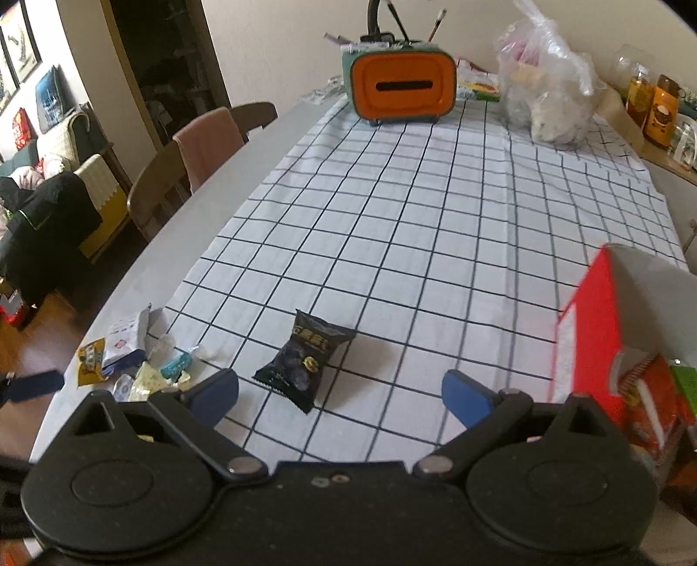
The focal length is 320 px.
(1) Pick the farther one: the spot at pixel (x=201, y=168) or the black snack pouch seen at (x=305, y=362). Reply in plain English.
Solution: The spot at pixel (x=201, y=168).
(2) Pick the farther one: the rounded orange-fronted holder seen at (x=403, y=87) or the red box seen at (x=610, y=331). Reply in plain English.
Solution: The rounded orange-fronted holder.
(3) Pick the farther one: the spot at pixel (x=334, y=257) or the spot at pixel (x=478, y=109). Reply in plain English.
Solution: The spot at pixel (x=478, y=109).
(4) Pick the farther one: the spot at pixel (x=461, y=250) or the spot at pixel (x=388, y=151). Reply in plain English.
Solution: The spot at pixel (x=388, y=151).
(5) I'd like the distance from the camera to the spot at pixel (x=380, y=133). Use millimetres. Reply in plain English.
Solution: The spot at pixel (x=380, y=133) sits about 508 mm away.
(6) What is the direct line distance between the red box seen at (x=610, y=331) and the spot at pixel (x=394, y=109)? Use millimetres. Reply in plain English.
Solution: That's roughly 499 mm.
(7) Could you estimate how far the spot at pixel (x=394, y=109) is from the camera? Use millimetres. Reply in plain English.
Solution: It's 496 mm away.
